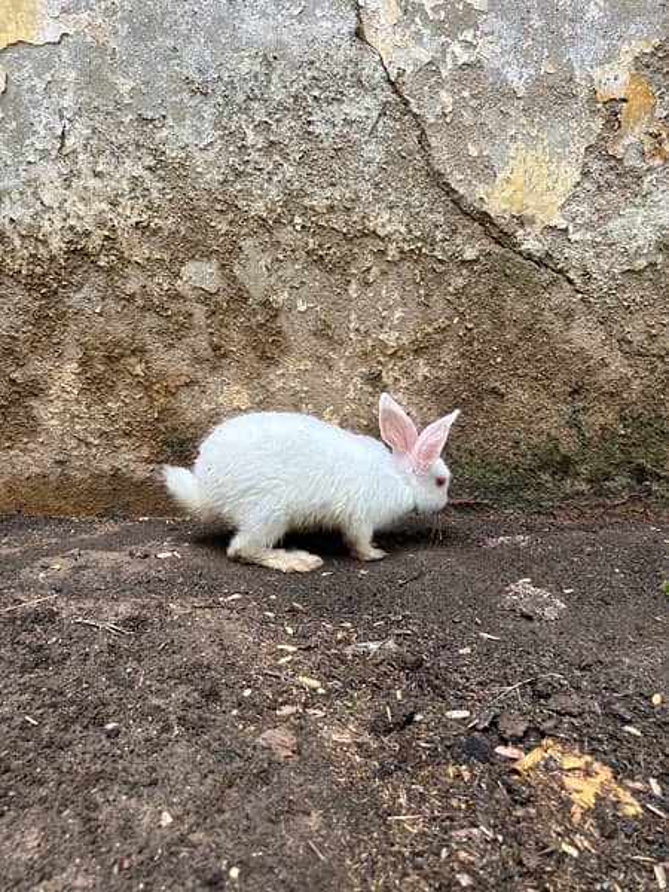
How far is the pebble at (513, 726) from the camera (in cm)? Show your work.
Opposite edges: (497, 726), (529, 726)
Real size ≈ 2.5 cm
Apparent size = 529 - 497 = 32 px
Focal length ≈ 730 px
Depth = focal length × real size / apparent size = 730 × 2.5 / 32 = 57.0 cm
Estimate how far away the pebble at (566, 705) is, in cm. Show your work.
Opposite edges: (546, 705), (581, 708)
Real size ≈ 2.8 cm
Apparent size = √((581 - 546)² + (708 - 705)²) = 35 px
Depth = focal length × real size / apparent size = 730 × 2.8 / 35 = 58.4 cm
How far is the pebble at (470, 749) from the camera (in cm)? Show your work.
Opposite edges: (453, 754), (492, 754)
Real size ≈ 2.9 cm
Apparent size = 492 - 453 = 39 px
Depth = focal length × real size / apparent size = 730 × 2.9 / 39 = 54.3 cm
